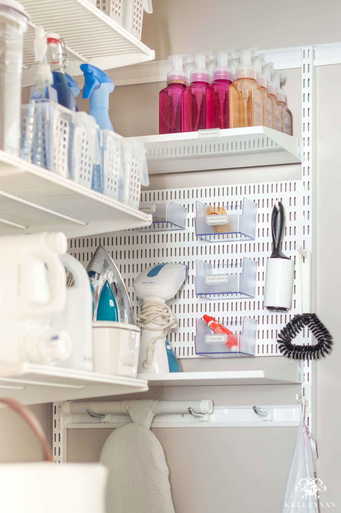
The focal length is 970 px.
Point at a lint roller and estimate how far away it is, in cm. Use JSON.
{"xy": [278, 267], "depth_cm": 198.8}
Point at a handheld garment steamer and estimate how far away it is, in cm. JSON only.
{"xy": [157, 315], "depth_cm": 195.8}
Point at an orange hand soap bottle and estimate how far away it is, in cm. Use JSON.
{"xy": [245, 94], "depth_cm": 194.5}
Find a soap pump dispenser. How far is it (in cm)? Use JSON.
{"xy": [196, 94], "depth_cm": 198.5}
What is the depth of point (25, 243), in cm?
149.2
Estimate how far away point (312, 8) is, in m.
2.119
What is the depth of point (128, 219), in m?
1.763
